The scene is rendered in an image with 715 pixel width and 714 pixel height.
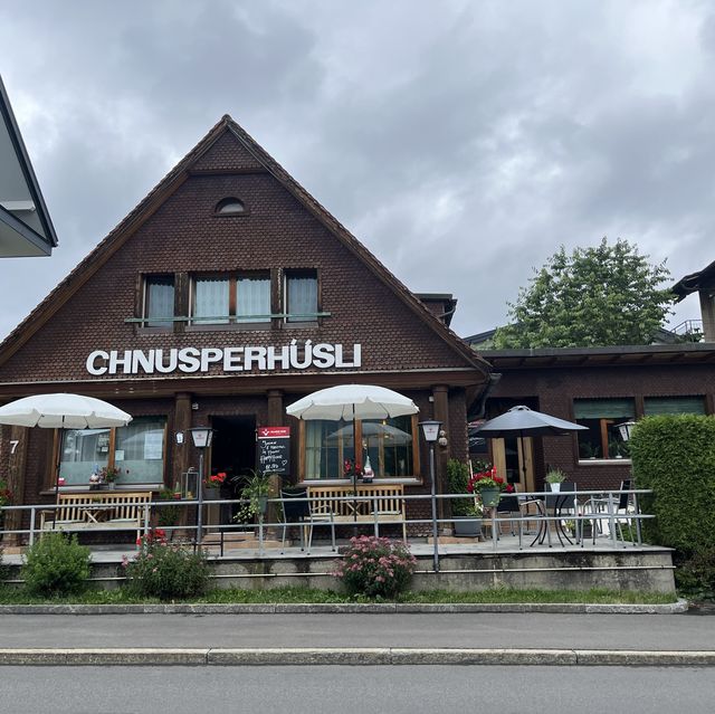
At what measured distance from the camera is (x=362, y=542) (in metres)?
10.1

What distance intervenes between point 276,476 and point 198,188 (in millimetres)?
6550

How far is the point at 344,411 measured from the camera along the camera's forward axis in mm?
12117

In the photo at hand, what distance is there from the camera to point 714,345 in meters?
18.4

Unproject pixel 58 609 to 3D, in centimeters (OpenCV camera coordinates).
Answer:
(-396, 335, 961)

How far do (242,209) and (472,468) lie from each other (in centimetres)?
737

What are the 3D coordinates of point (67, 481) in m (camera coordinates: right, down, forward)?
(-5.79, 2.48, 14.48)

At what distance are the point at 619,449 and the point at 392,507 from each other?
794 centimetres

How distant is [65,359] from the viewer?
14.6 m

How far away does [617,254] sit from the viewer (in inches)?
1492

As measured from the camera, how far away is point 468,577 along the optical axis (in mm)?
10266

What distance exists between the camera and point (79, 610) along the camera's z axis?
954 centimetres

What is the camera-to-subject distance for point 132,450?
576 inches

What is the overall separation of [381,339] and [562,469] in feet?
22.8

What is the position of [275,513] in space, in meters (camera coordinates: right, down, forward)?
(-1.54, 2.92, 13.55)

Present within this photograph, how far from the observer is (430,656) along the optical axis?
7.15 metres

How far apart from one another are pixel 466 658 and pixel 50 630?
4869 mm

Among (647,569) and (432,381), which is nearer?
(647,569)

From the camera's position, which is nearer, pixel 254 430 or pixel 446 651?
pixel 446 651

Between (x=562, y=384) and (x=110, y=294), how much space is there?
37.2 ft

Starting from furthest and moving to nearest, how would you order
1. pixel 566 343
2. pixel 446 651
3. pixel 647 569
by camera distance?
1. pixel 566 343
2. pixel 647 569
3. pixel 446 651

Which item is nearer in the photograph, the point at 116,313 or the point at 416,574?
the point at 416,574

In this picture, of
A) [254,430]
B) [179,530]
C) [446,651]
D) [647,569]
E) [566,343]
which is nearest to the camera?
[446,651]
